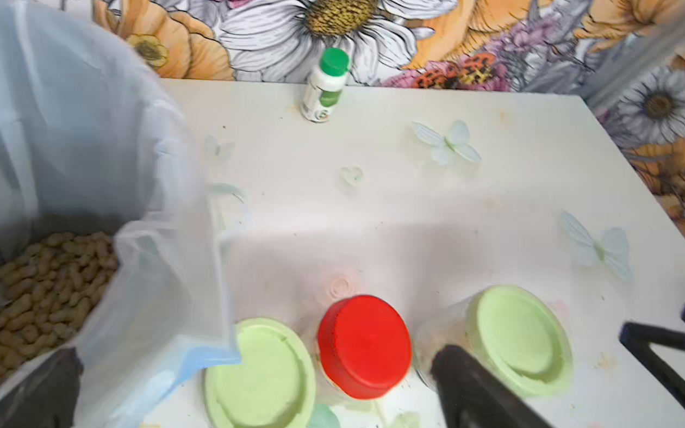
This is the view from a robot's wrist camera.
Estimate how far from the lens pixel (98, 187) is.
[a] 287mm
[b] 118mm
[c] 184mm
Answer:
a
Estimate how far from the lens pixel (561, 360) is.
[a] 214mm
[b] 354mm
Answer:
b
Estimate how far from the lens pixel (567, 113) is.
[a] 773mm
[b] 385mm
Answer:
a
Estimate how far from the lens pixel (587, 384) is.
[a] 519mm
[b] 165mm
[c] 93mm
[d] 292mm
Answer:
a
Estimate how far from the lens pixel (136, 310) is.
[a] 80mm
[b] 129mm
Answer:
b
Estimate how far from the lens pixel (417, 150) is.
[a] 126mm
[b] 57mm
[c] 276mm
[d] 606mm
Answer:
d
